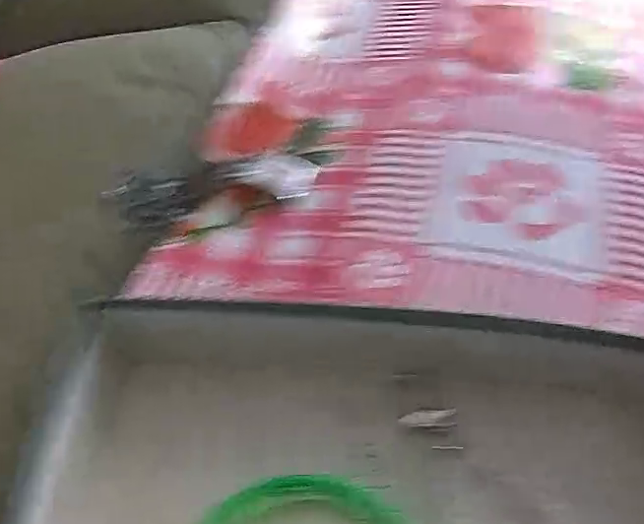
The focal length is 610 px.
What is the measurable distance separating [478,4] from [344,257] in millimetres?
198

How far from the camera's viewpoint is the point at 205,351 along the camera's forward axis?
204 millimetres

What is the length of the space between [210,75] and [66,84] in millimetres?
146

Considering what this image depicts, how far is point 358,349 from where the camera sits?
190 millimetres

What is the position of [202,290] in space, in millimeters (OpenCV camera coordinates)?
(-47, 10, 239)

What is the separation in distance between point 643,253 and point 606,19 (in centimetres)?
17.7

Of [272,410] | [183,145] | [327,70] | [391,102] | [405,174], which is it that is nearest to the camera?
[272,410]

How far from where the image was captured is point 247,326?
19.2 centimetres

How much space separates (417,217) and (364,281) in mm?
36

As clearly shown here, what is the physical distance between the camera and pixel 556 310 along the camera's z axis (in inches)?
8.08

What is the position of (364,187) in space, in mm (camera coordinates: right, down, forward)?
(18, -32, 255)

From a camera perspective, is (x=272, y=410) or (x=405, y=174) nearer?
(x=272, y=410)

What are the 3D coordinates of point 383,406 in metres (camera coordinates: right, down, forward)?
(0.020, 0.045, 0.188)

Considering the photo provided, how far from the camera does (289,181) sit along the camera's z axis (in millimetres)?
263

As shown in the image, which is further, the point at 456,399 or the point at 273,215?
the point at 273,215

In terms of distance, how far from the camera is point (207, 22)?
20.22 inches

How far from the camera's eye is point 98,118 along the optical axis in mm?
459

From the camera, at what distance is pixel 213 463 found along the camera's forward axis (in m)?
0.188

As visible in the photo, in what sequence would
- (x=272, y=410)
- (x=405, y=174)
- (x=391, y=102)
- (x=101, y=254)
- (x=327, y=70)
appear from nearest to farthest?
(x=272, y=410) → (x=405, y=174) → (x=391, y=102) → (x=327, y=70) → (x=101, y=254)

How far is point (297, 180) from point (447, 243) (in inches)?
2.85

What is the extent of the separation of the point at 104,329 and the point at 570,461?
0.523 feet

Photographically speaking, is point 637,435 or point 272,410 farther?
point 272,410

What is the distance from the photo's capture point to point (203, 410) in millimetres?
200
